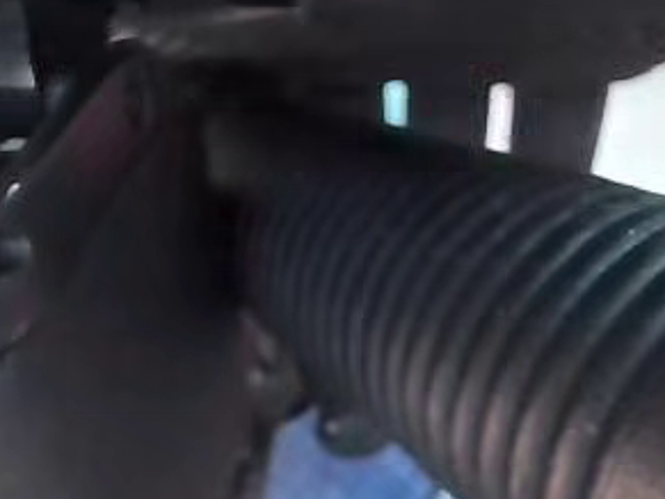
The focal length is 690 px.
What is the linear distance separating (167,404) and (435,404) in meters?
0.033

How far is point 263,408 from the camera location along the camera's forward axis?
0.098 metres

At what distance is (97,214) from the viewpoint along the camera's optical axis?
2.57 inches

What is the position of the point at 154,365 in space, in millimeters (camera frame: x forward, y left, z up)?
(75, 19, -13)

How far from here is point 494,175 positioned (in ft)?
0.221

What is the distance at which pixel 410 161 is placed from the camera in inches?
2.87

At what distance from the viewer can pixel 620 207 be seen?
0.059m

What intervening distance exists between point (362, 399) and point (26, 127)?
0.040 m

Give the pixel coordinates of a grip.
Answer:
(542, 376)

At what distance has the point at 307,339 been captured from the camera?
7.8cm

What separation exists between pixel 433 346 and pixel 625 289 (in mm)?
17

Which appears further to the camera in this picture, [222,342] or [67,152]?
[222,342]

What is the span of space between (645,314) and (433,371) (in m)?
0.019

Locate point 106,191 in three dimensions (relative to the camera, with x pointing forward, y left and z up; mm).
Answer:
(66, 21, 5)

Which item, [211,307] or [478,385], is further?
[211,307]

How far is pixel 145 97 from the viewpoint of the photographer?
71mm

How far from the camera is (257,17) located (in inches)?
2.53
